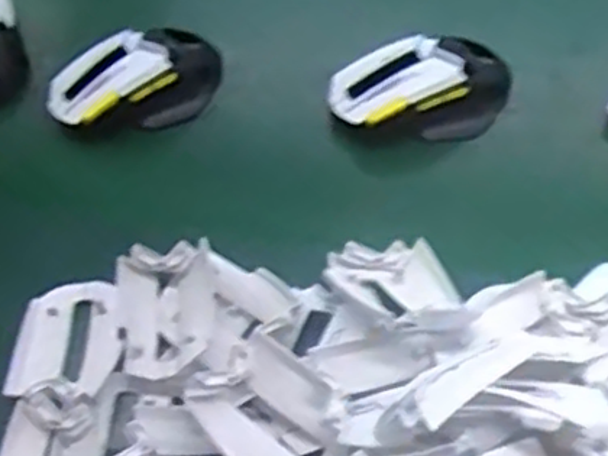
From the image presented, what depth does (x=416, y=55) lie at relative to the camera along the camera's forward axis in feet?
1.949

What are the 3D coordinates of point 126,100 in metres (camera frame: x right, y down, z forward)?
(-0.114, -0.082, 0.586)

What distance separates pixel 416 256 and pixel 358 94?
0.123 metres

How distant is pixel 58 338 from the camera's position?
512 millimetres

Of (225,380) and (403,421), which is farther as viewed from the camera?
(225,380)

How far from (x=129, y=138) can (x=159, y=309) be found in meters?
0.163

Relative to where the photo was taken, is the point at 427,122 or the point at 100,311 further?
the point at 427,122

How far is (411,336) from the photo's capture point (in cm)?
47.8

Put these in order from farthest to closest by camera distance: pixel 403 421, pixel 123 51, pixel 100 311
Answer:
pixel 123 51, pixel 100 311, pixel 403 421

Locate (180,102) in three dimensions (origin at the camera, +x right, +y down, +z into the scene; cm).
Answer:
(-8.1, -8.2, 60.1)

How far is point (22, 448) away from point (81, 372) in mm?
48

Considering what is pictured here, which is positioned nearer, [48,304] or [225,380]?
[225,380]

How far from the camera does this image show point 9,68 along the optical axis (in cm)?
64.1

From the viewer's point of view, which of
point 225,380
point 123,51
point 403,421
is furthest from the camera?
point 123,51

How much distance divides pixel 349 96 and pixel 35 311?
0.791ft

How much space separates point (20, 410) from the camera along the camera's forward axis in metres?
0.470

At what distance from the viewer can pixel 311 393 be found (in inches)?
18.21

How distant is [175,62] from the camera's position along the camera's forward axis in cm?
60.3

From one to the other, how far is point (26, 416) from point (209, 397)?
9.7 cm

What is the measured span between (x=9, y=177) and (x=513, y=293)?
1.218 ft

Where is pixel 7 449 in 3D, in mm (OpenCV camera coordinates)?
(-151, 113, 461)

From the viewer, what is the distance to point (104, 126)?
602 millimetres

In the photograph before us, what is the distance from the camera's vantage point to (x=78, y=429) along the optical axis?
458 millimetres
